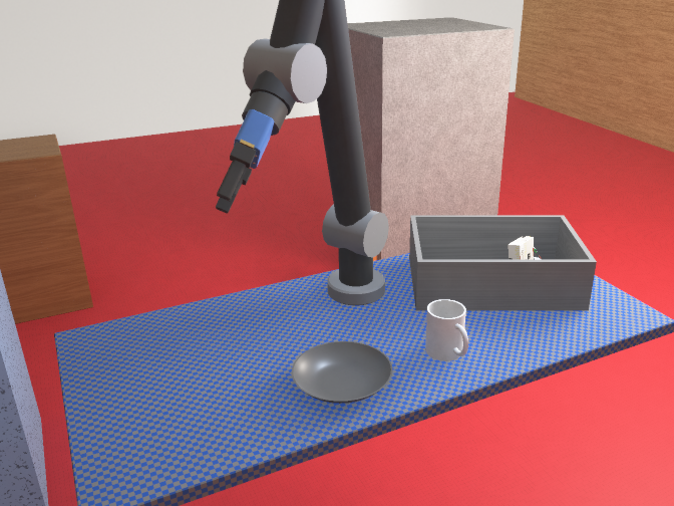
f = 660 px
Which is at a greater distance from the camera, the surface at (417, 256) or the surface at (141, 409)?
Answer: As for the surface at (417, 256) and the surface at (141, 409), the farther away is the surface at (417, 256).
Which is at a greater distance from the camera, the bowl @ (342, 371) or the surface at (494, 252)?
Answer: As for the bowl @ (342, 371) and the surface at (494, 252), the farther away is the surface at (494, 252).
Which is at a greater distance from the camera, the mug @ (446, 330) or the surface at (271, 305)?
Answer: As for the mug @ (446, 330) and the surface at (271, 305), the farther away is the surface at (271, 305).
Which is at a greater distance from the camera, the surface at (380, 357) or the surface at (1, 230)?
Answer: As for the surface at (380, 357) and the surface at (1, 230), the farther away is the surface at (1, 230).
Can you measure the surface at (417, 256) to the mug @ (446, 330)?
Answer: A straight line from the surface at (417, 256) to the mug @ (446, 330) would be 0.23 m long.
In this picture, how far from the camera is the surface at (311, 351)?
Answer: The camera is separated from the surface at (311, 351) by 1.25 m.
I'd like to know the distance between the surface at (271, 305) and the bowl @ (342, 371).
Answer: The surface at (271, 305) and the bowl @ (342, 371) sit about 0.30 m from each other.
